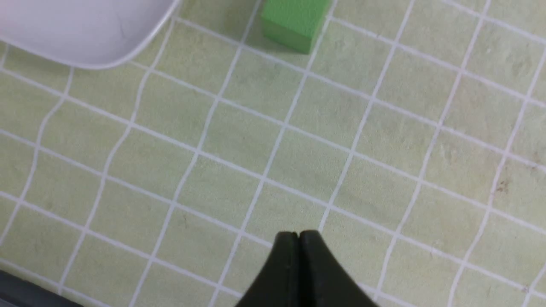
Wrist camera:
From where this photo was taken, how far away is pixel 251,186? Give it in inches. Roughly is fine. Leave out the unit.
10
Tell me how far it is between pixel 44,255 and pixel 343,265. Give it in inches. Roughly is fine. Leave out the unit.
8
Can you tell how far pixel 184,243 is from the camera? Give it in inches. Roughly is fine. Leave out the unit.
10
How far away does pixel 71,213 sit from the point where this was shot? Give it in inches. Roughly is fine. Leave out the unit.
10
